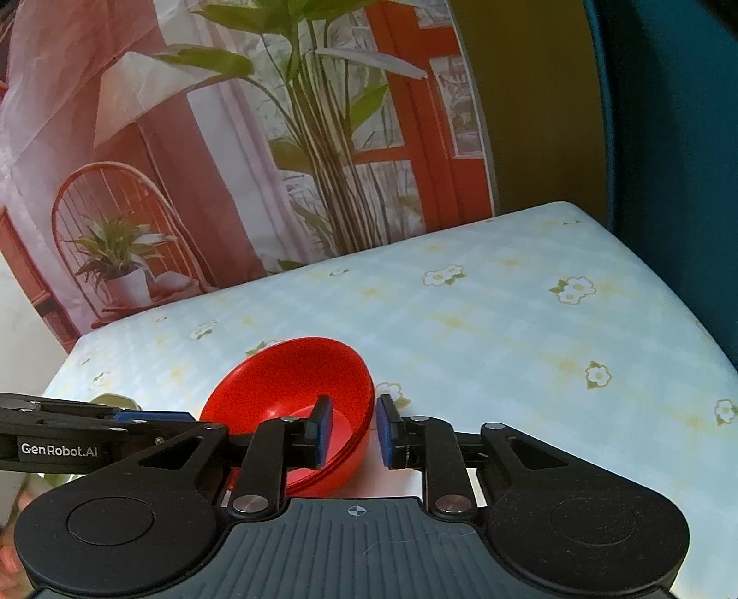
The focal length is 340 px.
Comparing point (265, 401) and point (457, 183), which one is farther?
point (457, 183)

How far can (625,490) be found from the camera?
0.048 meters

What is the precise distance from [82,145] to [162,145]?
0.669ft

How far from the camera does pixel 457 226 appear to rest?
0.484 metres

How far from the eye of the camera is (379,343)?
0.997 feet

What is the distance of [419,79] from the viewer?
0.364 m

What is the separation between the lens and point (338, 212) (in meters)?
0.507

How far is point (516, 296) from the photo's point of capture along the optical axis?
0.961 ft

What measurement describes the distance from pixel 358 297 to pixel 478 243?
0.527 ft

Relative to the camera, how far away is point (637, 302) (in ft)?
0.756

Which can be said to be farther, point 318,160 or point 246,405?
point 318,160

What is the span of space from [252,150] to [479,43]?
0.361 m

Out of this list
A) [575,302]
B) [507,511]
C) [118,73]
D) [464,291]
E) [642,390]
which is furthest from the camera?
[118,73]

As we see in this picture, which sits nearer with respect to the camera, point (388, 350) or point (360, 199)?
point (388, 350)

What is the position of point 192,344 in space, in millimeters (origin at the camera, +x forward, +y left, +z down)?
(409, 205, 30)

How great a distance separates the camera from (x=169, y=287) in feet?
2.072

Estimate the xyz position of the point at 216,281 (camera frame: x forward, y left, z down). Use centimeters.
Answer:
(62.4, 26.1, -7.6)

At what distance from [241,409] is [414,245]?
31.6 centimetres

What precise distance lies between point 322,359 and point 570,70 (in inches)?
21.90

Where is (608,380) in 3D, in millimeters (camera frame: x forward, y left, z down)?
(191, -180, 42)

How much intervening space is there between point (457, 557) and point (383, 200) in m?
0.483

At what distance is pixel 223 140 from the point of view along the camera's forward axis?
1.452ft

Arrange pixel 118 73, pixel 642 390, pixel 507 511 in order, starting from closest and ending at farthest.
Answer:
pixel 507 511 → pixel 642 390 → pixel 118 73
